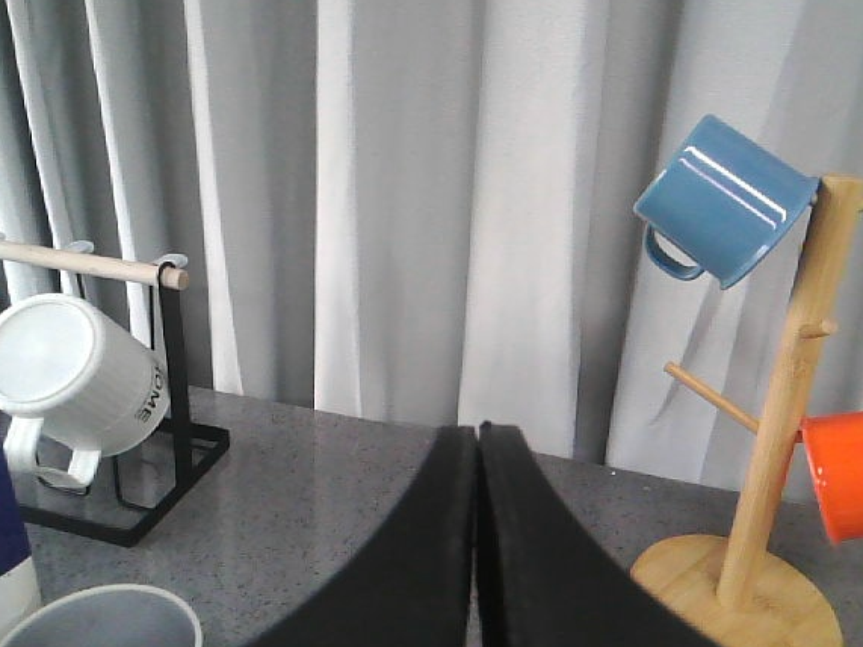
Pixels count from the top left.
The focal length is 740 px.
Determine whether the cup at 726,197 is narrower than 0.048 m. no
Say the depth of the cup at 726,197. The depth of the cup at 726,197 is 14.6 in.
